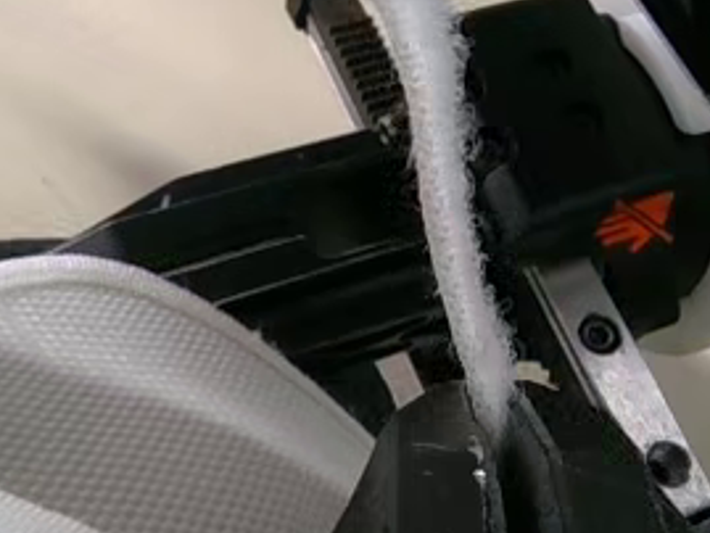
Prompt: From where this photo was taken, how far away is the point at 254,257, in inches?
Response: 5.5in

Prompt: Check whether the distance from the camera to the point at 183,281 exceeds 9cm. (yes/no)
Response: yes

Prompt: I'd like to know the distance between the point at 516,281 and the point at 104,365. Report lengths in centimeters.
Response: 5.9cm

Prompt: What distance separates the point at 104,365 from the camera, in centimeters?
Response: 11.4cm

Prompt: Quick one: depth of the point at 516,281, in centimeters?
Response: 14.5cm

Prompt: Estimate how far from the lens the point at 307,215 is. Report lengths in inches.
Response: 5.7in

